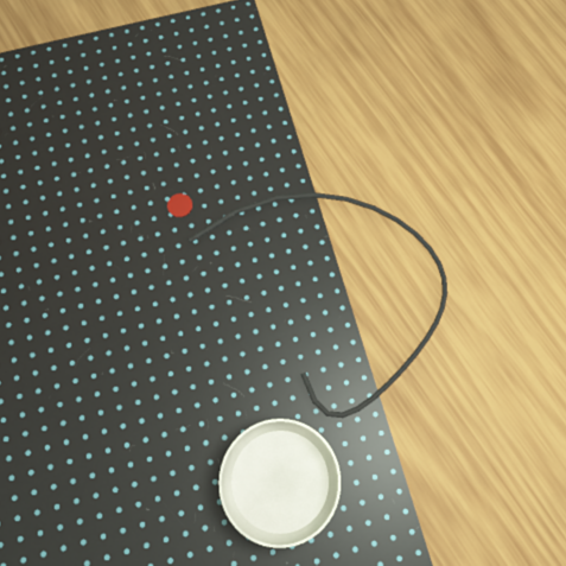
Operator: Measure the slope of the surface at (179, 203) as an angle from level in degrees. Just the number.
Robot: 0
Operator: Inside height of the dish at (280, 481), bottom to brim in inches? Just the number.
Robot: 1
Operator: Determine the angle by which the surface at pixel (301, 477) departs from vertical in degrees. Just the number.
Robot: 90
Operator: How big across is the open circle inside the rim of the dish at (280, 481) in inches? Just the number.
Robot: 3
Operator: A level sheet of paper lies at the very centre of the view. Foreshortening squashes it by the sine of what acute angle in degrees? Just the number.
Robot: 75
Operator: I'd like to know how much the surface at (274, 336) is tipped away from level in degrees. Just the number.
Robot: 0
